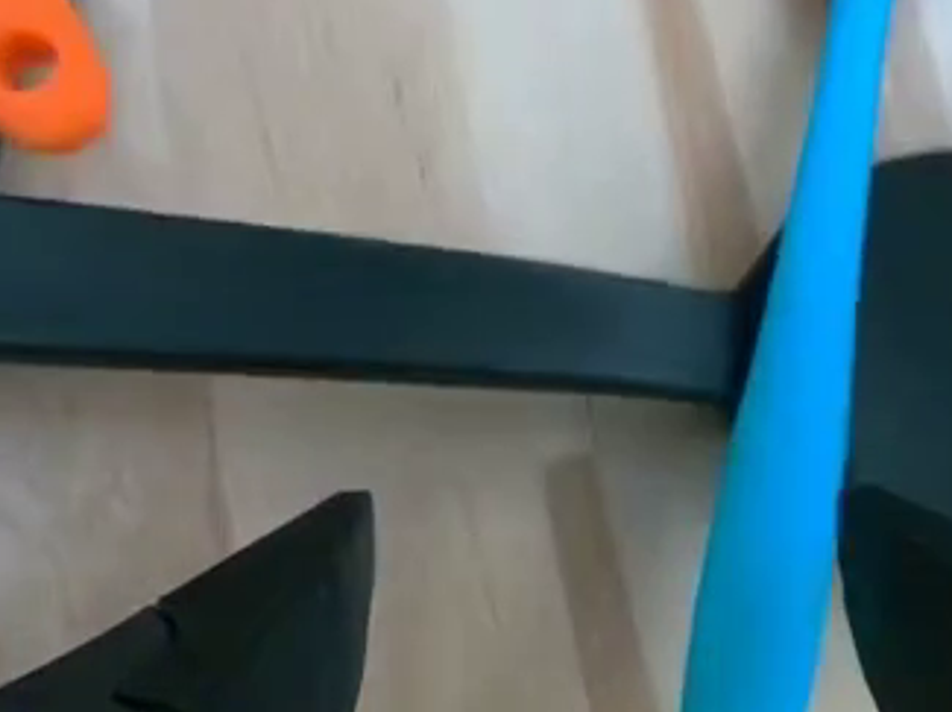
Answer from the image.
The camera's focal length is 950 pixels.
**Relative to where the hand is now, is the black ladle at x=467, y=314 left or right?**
Left, that's it.

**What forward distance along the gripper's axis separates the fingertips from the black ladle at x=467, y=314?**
About 0.7 in, forward only.

